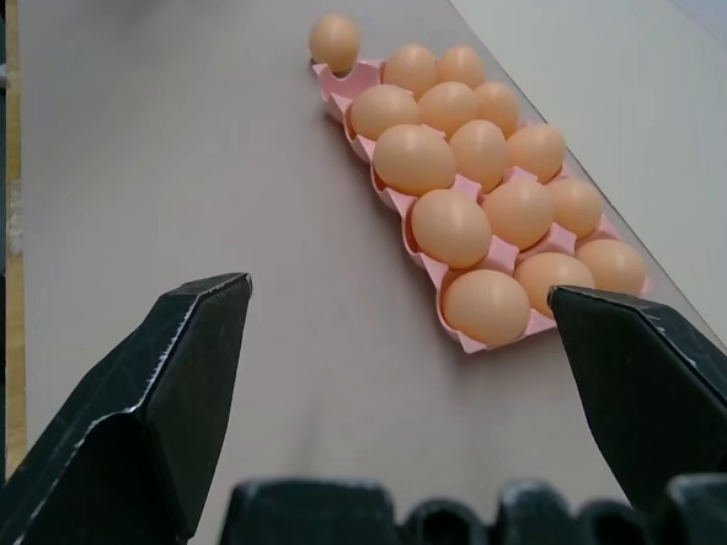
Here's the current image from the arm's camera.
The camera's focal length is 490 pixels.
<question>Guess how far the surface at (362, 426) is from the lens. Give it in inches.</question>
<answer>Depth: 8.6 in.</answer>
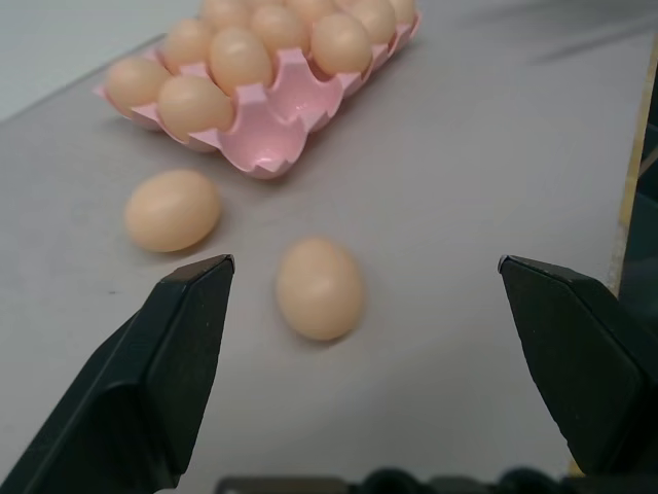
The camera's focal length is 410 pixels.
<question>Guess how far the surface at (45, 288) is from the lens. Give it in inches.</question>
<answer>Depth: 7.4 in.</answer>
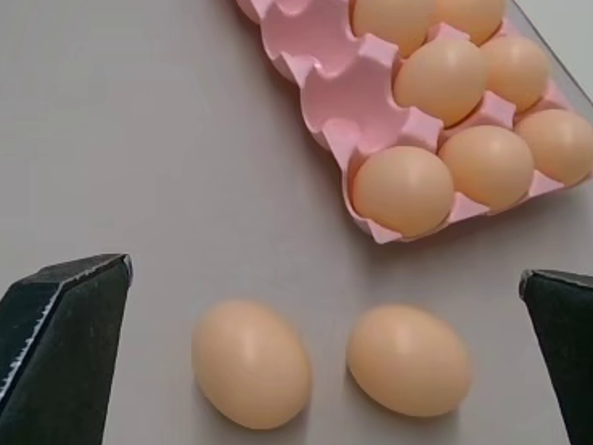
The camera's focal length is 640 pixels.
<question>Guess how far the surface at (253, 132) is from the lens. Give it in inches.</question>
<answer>Depth: 11.9 in.</answer>
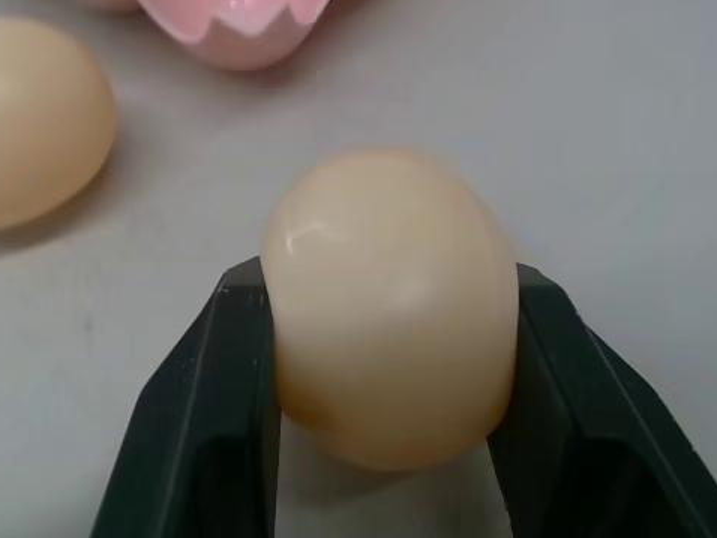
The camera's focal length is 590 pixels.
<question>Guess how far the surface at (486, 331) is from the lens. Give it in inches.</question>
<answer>Depth: 2.8 in.</answer>
